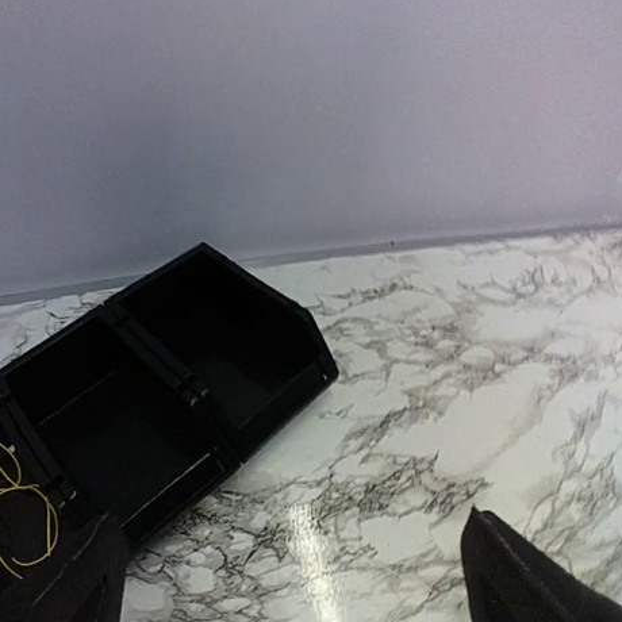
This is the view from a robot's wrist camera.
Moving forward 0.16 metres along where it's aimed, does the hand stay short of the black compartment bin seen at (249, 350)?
Yes

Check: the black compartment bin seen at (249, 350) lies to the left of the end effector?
Yes

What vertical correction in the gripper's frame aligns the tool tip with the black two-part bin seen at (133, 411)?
Down: 0.17 metres

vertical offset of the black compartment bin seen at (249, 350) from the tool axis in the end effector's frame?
Down: 0.14 metres

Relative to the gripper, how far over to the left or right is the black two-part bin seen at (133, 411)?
Left: 0.15 metres

